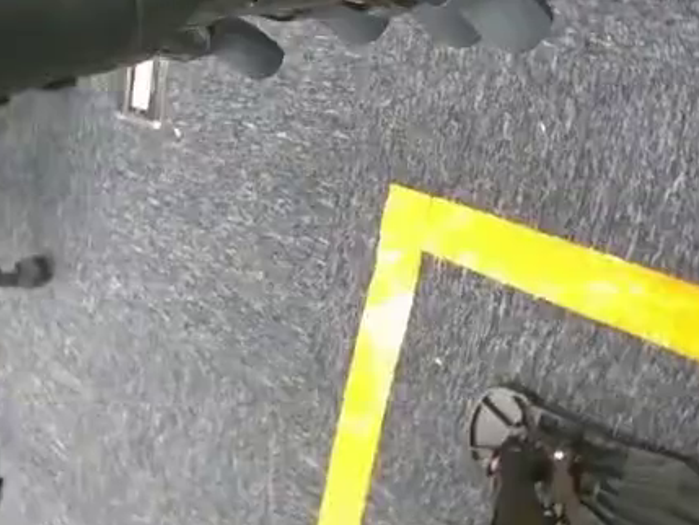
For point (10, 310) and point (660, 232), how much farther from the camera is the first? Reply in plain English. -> By about 51.8 cm.
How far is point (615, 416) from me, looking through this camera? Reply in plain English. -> It's roughly 54.9 cm from the lens.
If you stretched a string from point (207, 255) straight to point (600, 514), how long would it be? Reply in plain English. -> Straight line: 49.0 cm.
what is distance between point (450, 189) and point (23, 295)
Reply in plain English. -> Best guess: 69.3 cm.
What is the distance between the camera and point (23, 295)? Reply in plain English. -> 102.0 cm from the camera.
